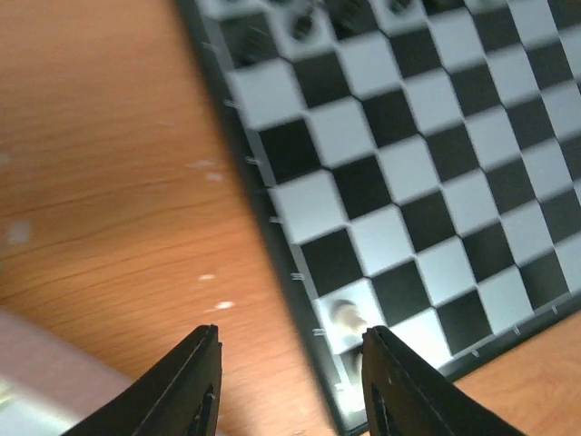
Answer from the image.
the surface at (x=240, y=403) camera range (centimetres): 19.3
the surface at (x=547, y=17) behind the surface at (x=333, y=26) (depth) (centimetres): 3.4
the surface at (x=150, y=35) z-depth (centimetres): 19.4
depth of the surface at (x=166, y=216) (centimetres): 19.1
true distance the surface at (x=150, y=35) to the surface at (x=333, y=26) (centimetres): 10.2
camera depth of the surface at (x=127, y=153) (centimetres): 18.8
